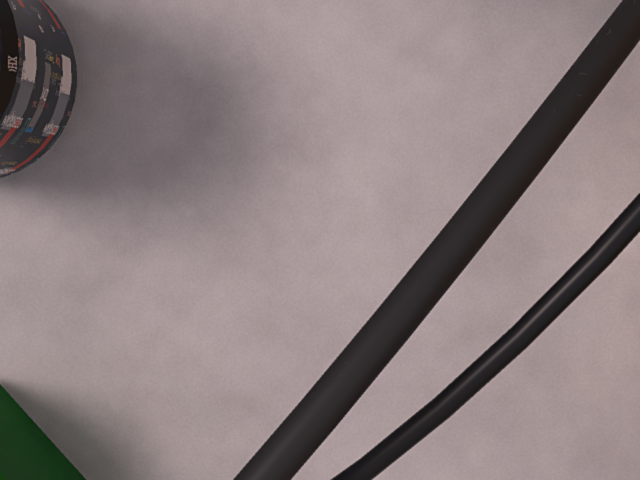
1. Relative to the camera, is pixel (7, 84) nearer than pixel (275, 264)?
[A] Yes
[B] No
[A] Yes
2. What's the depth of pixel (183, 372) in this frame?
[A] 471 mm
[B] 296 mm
[A] 471 mm
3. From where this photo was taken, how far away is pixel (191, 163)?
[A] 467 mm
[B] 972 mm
[A] 467 mm
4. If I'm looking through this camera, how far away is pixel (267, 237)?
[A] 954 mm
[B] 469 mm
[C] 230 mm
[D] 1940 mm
[B] 469 mm
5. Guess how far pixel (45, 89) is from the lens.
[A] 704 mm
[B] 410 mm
[B] 410 mm
